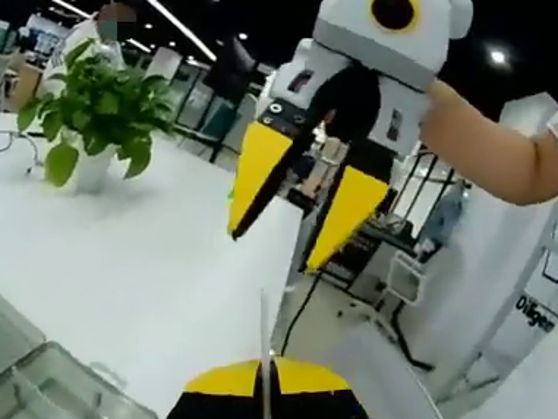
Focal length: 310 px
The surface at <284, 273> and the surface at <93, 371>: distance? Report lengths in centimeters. The segment joining the surface at <284, 273> and the surface at <93, 371> has a length of 57.4 centimeters.
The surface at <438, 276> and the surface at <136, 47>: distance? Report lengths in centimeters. The segment joining the surface at <438, 276> and the surface at <136, 47> has a length of 614.2 centimeters.
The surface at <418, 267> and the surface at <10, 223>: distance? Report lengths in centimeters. The segment joining the surface at <418, 267> and the surface at <10, 223> has a length of 271.4 centimeters.
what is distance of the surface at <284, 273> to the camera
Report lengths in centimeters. Measured from the camera, the surface at <284, 273> is 74.2 centimeters away.
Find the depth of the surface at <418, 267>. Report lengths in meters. The surface at <418, 267> is at a depth of 2.463 meters.
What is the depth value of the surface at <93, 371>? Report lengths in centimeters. The camera is separated from the surface at <93, 371> by 19.3 centimeters.
